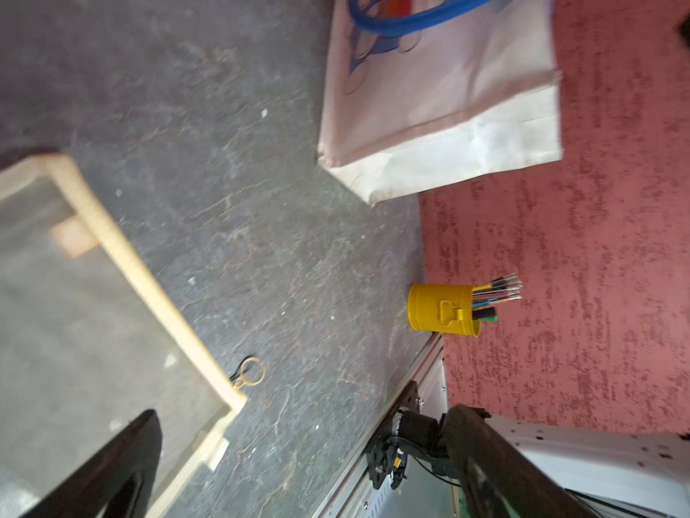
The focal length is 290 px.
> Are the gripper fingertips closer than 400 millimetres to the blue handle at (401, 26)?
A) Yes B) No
A) Yes
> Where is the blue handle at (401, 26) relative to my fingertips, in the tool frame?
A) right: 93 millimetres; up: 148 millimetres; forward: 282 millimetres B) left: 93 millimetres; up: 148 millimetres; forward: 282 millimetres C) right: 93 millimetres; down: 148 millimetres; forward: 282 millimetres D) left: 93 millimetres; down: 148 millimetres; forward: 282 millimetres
A) right: 93 millimetres; up: 148 millimetres; forward: 282 millimetres
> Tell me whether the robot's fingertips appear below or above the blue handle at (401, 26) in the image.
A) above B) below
B) below
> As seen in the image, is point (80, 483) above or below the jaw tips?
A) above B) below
B) below
